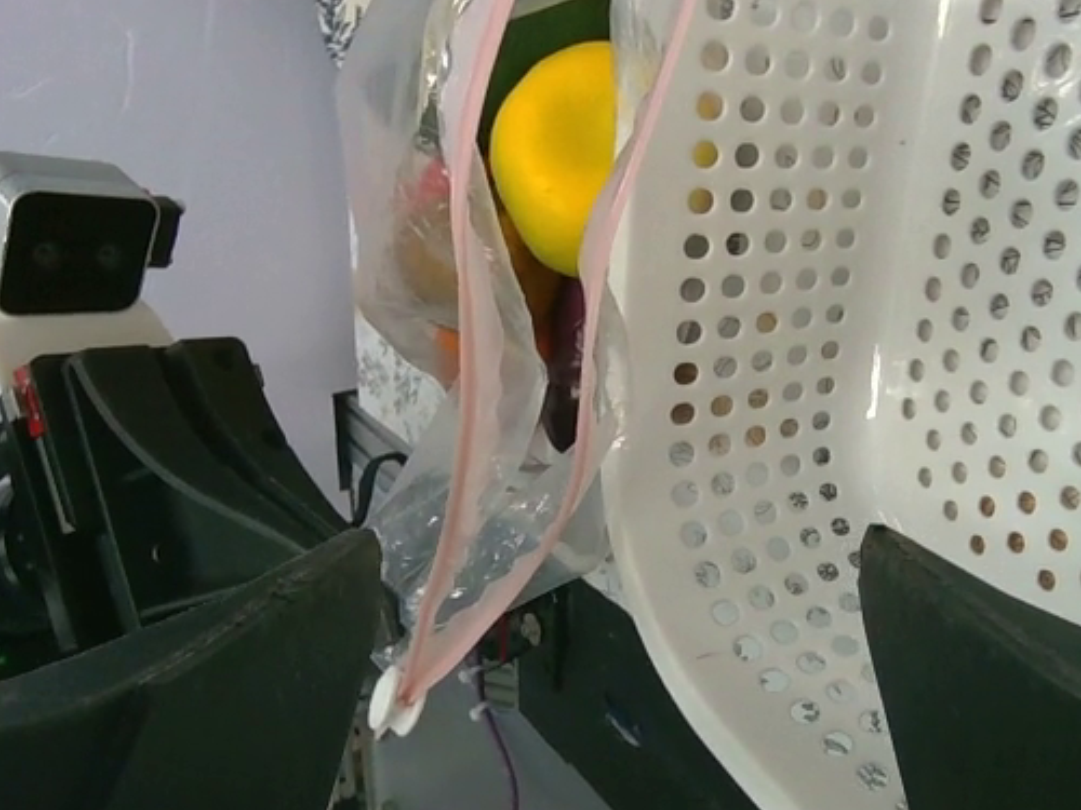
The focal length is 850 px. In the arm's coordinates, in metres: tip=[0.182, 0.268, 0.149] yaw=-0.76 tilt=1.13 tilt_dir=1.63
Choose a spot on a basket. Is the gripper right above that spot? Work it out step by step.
Basket: pixel (969, 279)
Going straight down, the gripper lands at: (1047, 460)
Offset right in the image ≈ -0.028 m
Offset up in the image ≈ 0.045 m
Image right, in the arm's axes = (cos(yaw), sin(yaw)) = (cos(-0.76), sin(-0.76)) = (0.725, -0.689)
Image up, in the arm's axes = (-sin(yaw), cos(yaw)) = (0.689, 0.725)
Move = offset right × image right + offset up × image up = -0.028 × (0.725, -0.689) + 0.045 × (0.689, 0.725) = (0.011, 0.052) m
Goal = tip + move = (0.182, 0.268) + (0.011, 0.052) = (0.193, 0.320) m
Distance to move = √(0.011² + 0.052²) = 0.053 m
Lined up (within 0.02 m)? 0.053 ≥ 0.02, so no
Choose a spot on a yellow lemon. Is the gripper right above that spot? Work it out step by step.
Yellow lemon: pixel (552, 130)
Going straight down, the gripper lands at: (1047, 460)
Offset right in the image ≈ -0.124 m
Offset up in the image ≈ 0.089 m
Image right, in the arm's axes = (cos(yaw), sin(yaw)) = (cos(-0.76), sin(-0.76)) = (0.725, -0.689)
Image up, in the arm's axes = (-sin(yaw), cos(yaw)) = (0.689, 0.725)
Move = offset right × image right + offset up × image up = -0.124 × (0.725, -0.689) + 0.089 × (0.689, 0.725) = (-0.029, 0.150) m
Goal = tip + move = (0.182, 0.268) + (-0.029, 0.150) = (0.153, 0.418) m
Distance to move = √((-0.029)² + 0.150²) = 0.153 m
Lined up (within 0.02 m)? 0.153 ≥ 0.02, so no
